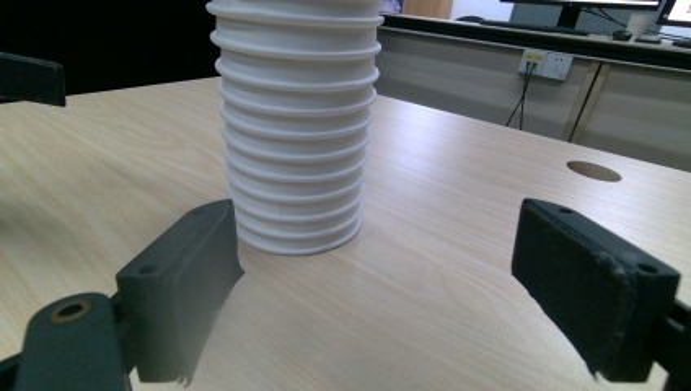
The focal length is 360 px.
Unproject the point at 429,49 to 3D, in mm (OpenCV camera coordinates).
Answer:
(378, -650, 1578)

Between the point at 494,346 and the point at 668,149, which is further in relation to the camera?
the point at 668,149

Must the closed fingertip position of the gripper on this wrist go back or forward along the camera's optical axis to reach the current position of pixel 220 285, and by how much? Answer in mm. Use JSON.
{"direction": "back", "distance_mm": 31}

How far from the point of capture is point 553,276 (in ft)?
0.267

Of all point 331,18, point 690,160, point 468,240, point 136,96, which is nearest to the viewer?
point 331,18

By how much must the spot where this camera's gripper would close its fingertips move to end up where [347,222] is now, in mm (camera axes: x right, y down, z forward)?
(-7, 10, 102)

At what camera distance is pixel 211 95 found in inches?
19.14

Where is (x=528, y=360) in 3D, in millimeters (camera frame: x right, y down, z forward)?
(81, 73, 156)

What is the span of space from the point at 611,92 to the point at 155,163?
1.544m

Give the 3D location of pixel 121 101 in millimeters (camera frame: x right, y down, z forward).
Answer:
(-274, -114, 431)

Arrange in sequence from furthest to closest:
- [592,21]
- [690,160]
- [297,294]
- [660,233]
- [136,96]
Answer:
[592,21]
[690,160]
[136,96]
[660,233]
[297,294]

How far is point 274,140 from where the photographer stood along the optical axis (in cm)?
17.3

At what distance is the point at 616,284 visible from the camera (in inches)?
2.53

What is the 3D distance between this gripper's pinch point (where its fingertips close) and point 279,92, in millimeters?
82

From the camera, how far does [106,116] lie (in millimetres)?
382

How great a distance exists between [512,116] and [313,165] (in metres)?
1.517

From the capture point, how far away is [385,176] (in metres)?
0.309

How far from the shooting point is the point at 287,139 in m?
0.171

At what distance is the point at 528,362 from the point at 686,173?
390 mm

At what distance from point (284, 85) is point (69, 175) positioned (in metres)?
0.214

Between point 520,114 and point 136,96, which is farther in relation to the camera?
point 520,114

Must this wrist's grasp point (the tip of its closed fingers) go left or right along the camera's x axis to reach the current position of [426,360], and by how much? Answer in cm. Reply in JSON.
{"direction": "right", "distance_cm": 2.6}

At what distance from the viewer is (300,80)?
16.0 centimetres

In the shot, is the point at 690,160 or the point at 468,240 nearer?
the point at 468,240

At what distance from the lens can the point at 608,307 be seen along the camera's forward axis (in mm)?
66

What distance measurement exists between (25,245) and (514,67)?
1.584 meters

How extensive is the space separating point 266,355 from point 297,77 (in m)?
0.121
